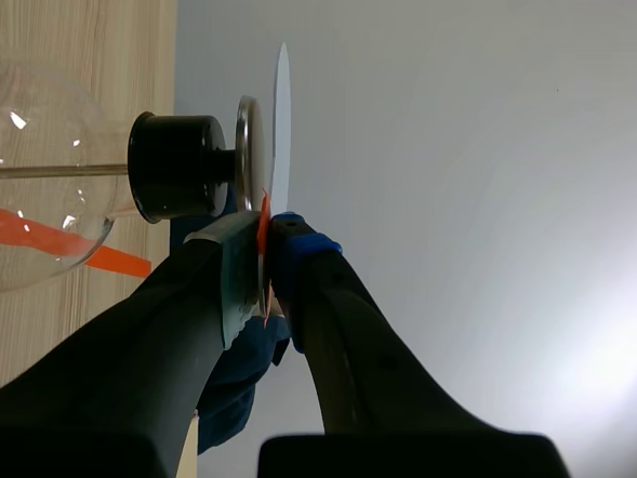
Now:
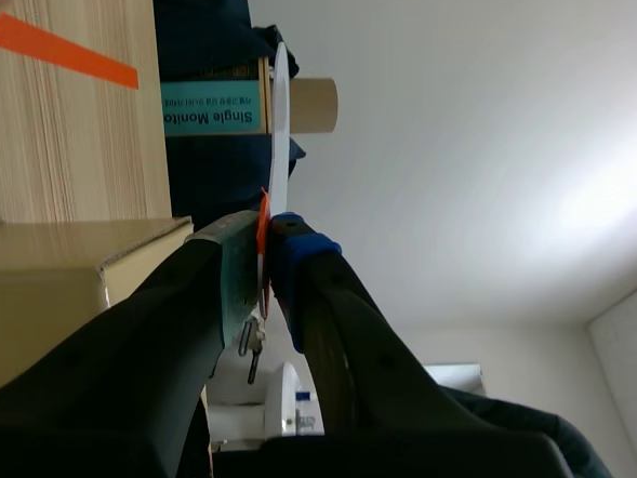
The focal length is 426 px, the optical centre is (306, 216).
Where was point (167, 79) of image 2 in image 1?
hidden
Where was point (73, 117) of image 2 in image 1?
[94, 310]
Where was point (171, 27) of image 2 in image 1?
[182, 223]
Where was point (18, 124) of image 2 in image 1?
[51, 321]
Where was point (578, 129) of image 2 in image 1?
[558, 298]
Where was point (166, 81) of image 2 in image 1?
hidden
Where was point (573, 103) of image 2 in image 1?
[548, 274]
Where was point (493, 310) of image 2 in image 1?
out of view
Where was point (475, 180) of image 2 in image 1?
[468, 350]
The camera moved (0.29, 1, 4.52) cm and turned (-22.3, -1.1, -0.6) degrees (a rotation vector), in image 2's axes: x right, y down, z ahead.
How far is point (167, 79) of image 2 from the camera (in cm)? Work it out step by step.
In image 1: hidden, so can't triangulate
Estimated depth ≈ 53.2 cm
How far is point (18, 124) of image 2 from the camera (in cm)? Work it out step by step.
In image 1: (51, 321)
Lens distortion: small
With the camera's turn undone = (51, 321) rotated by (22.3, 1.1, 0.6) degrees = (66, 150)
Disparity in x = 66 − 18 = 48 px
Pixels from centre = 66 − 306 = -240 px
Depth = (focal length × move right − pixels from centre × move ahead) / disparity = (426 × 0.29 − (-240) × 4.52) / 48 = (123.54 − (-1084.8)) / 48 = 1208.34 / 48 = 25.2 cm
